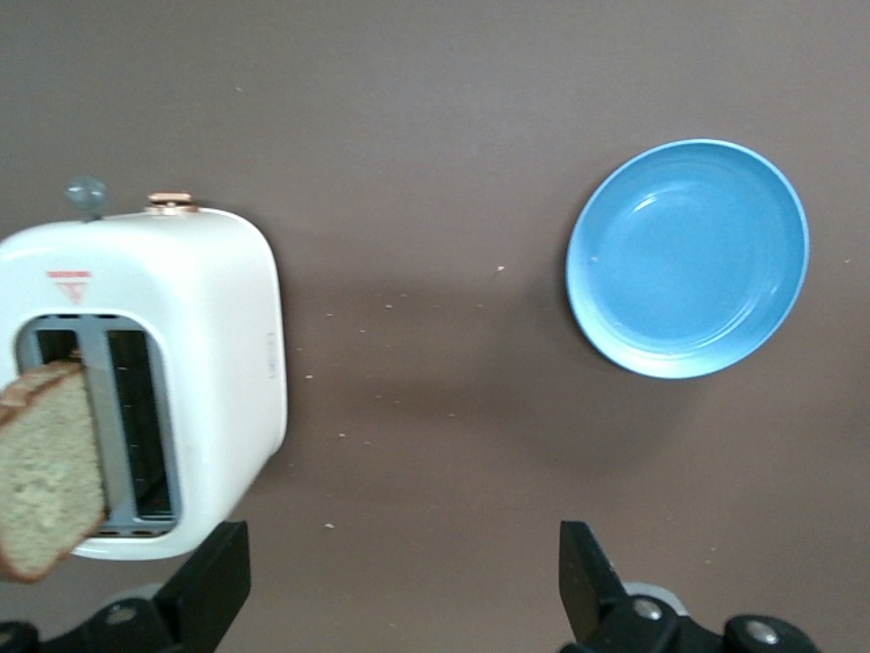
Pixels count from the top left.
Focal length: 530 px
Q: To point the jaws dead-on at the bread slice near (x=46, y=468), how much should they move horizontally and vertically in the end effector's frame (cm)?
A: It's 21.1 centimetres left and 2.6 centimetres down in the gripper's frame.
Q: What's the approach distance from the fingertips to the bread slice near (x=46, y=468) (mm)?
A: Looks like 128 millimetres.
